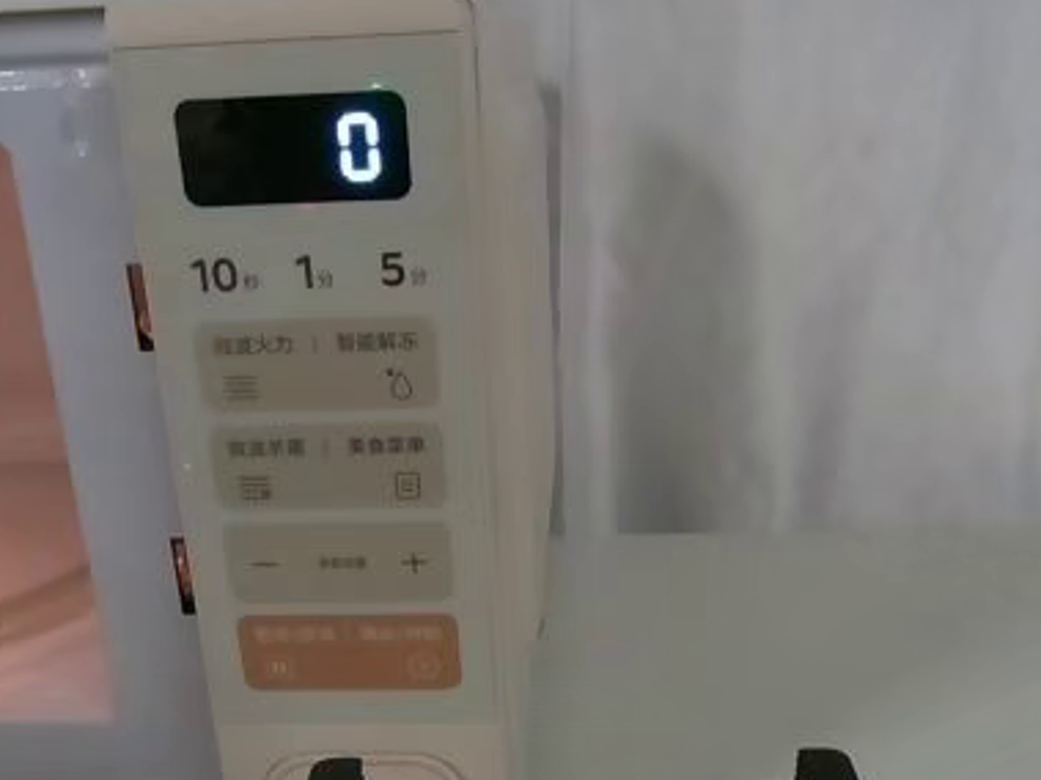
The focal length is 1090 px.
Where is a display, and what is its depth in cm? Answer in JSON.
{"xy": [265, 146], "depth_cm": 24.4}
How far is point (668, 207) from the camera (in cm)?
58.4
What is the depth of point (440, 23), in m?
0.24
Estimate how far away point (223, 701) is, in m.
0.30
